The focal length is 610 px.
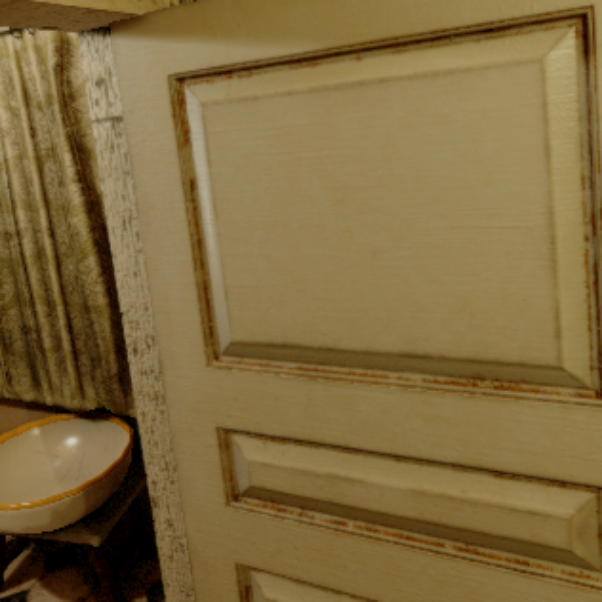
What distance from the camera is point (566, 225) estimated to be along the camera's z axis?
1101 millimetres

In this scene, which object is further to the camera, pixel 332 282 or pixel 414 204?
pixel 332 282

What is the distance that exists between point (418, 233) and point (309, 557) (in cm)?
83

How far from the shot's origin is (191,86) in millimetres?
1283

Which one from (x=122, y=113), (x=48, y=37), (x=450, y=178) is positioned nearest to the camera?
(x=450, y=178)

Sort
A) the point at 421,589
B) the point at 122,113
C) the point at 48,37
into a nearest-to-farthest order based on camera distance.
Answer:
1. the point at 122,113
2. the point at 421,589
3. the point at 48,37

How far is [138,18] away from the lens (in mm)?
1254

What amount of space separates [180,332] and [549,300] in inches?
32.2

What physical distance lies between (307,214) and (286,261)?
119 mm

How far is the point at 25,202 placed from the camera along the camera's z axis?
8.49ft

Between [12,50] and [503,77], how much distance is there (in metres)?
2.11

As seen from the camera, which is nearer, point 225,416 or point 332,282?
point 332,282

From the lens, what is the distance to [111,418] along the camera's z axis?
2.89m

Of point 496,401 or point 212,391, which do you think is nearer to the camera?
point 496,401

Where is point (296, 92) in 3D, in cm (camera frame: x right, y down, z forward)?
(-1, -42, 118)

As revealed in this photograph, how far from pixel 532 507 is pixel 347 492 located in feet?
1.23

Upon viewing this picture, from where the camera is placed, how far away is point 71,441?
2919mm

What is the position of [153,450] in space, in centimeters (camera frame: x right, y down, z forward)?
(-40, 39, 170)

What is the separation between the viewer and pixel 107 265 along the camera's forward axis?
2481 mm

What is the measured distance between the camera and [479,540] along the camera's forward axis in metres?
1.38

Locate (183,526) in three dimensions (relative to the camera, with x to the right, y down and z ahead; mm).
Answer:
(-323, 586, 1742)

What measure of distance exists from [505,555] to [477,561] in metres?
0.06

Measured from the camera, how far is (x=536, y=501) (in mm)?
1302
